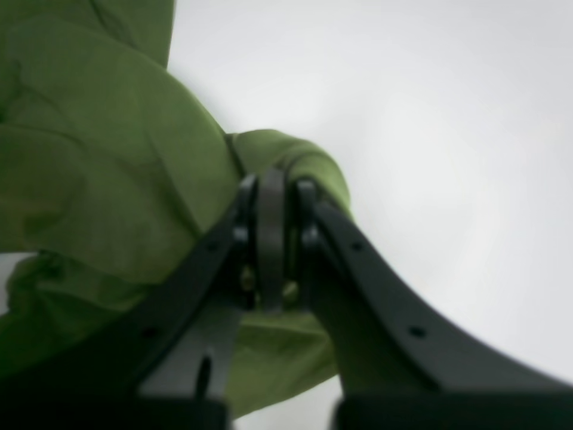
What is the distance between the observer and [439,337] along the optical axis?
0.056 m

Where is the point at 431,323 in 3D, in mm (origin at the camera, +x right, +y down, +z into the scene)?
(26, 20, 59)

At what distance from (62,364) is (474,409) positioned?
57 mm

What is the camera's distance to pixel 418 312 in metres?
0.062

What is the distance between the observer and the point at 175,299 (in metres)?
0.066

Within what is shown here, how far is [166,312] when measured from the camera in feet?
0.206

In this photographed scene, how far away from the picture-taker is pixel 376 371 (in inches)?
2.56

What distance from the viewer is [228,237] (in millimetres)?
87

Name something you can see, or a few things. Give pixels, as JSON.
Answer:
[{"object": "T-shirt", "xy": [83, 155]}]

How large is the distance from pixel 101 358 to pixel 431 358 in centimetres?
5.2

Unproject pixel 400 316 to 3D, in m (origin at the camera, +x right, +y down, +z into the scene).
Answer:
(0.021, 0.019, 0.060)

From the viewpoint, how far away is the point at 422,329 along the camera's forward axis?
2.27 inches

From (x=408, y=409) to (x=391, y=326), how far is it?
0.021 m

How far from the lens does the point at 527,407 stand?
37 mm
